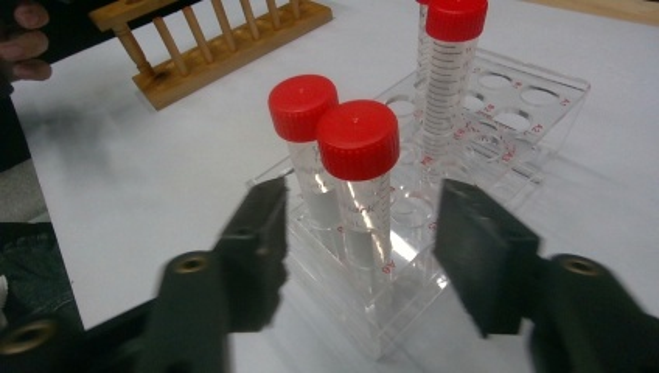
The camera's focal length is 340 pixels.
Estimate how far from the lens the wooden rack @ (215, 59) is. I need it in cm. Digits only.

37.1

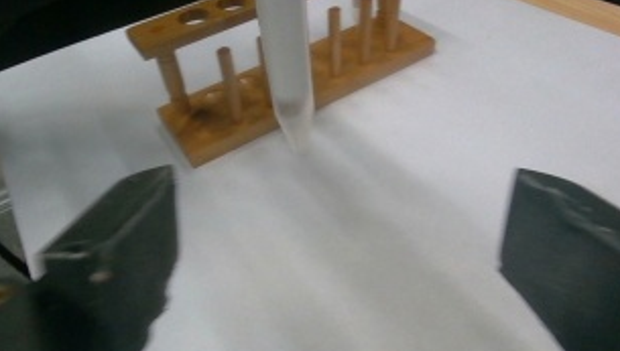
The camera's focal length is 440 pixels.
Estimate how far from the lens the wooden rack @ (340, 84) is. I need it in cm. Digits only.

35.6

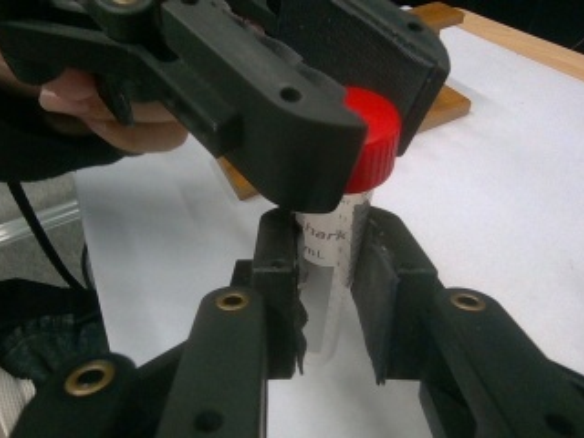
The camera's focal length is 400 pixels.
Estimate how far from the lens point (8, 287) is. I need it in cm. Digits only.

33.2

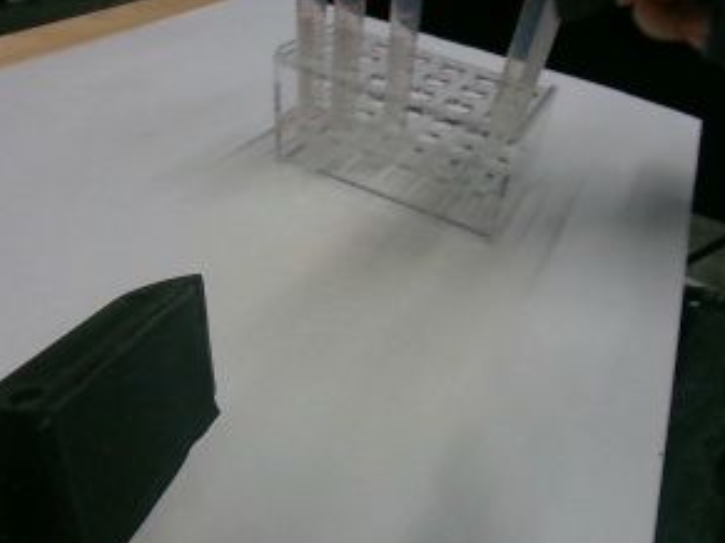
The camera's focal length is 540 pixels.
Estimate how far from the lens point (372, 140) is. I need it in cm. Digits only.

32.9

